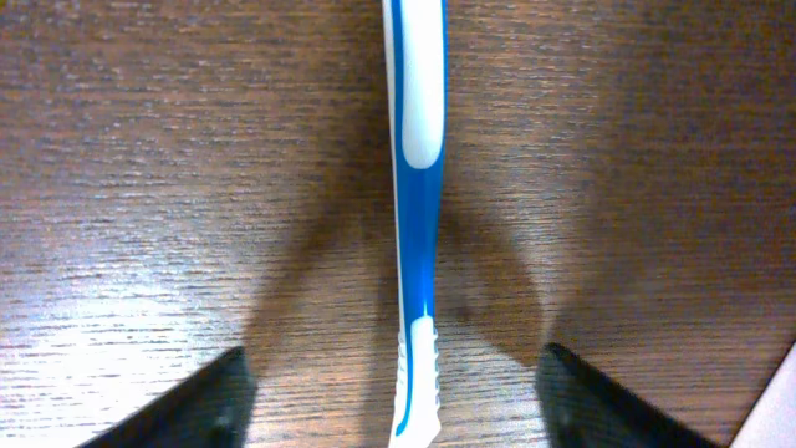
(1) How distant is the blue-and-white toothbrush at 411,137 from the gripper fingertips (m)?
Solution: That's about 0.055 m.
